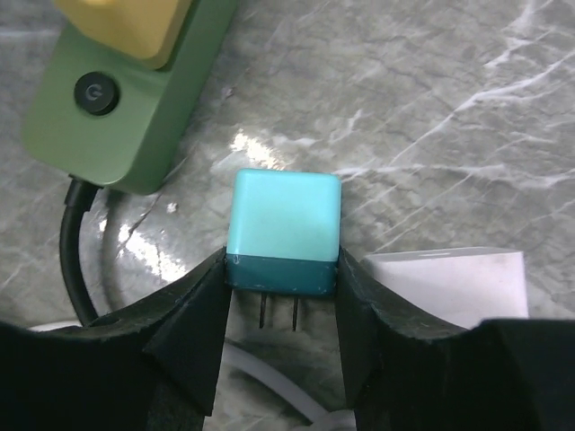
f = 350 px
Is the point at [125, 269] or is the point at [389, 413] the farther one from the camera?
the point at [125, 269]

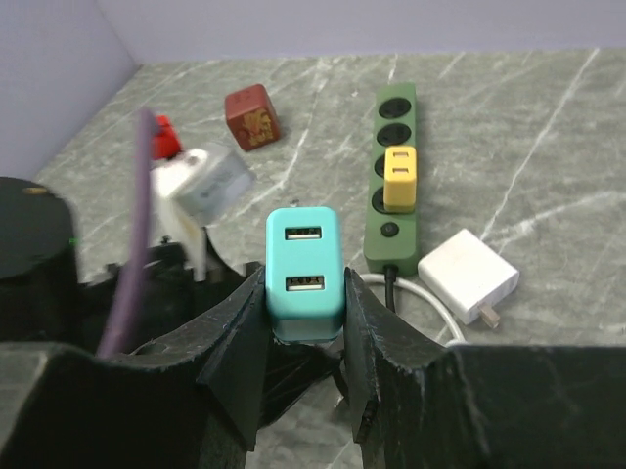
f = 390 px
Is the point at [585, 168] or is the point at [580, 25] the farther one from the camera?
the point at [580, 25]

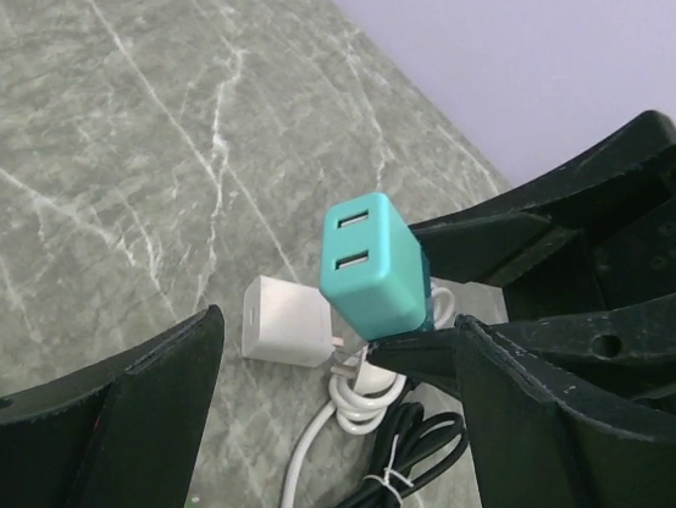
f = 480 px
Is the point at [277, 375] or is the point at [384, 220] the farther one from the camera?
the point at [277, 375]

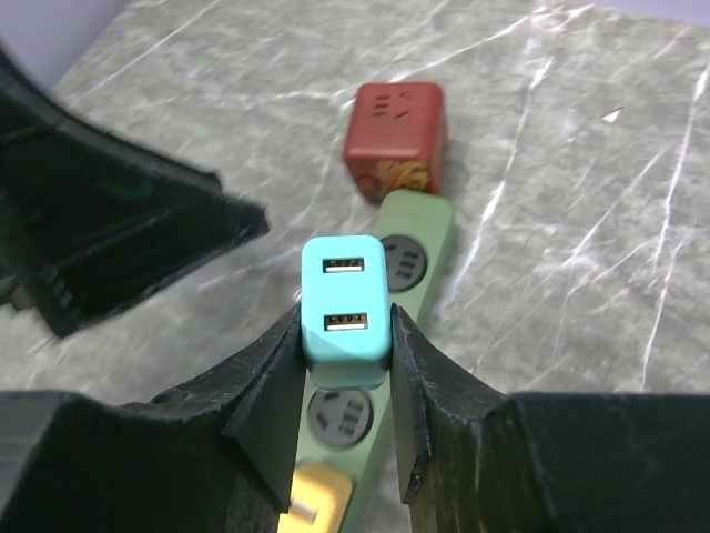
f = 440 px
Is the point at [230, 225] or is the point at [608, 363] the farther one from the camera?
the point at [608, 363]

